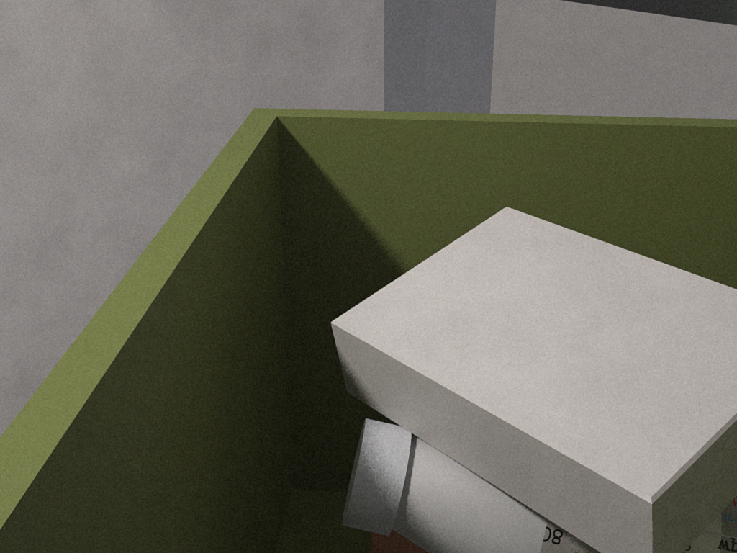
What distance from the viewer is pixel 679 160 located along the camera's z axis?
0.338m

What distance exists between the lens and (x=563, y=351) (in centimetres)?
23.8

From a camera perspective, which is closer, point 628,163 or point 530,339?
point 530,339

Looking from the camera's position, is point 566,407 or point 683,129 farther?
point 683,129

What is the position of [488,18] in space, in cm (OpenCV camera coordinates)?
(19.7, -42.5, 155.9)

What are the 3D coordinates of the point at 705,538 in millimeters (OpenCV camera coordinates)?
(87, 68, 245)

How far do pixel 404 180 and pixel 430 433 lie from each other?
0.124 m

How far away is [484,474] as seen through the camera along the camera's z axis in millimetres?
241

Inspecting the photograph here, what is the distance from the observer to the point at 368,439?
0.837 ft

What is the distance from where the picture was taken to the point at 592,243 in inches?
10.84

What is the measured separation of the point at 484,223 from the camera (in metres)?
0.294

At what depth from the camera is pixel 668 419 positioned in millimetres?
212

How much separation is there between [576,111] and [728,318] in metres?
3.143

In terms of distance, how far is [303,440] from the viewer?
1.324 feet

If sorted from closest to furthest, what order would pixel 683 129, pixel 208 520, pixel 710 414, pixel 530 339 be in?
pixel 710 414
pixel 530 339
pixel 208 520
pixel 683 129

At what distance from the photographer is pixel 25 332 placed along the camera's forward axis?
2.330 feet

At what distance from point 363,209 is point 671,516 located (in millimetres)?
184

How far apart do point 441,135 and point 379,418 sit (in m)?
0.124

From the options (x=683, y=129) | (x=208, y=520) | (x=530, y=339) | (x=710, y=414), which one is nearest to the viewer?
(x=710, y=414)

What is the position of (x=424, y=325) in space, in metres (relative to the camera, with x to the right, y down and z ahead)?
(0.015, 0.013, 0.256)

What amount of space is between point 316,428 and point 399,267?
0.273 ft

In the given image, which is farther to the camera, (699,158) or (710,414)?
(699,158)

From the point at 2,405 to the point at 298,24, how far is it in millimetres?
385
